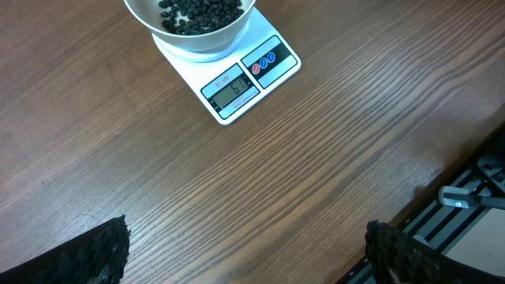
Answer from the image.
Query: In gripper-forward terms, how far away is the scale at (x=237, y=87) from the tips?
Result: roughly 28.9 cm
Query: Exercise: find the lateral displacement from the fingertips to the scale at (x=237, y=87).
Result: 2.2 cm to the left
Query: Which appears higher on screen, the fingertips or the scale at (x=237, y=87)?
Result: the scale at (x=237, y=87)
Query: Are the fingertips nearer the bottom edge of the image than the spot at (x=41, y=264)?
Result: no
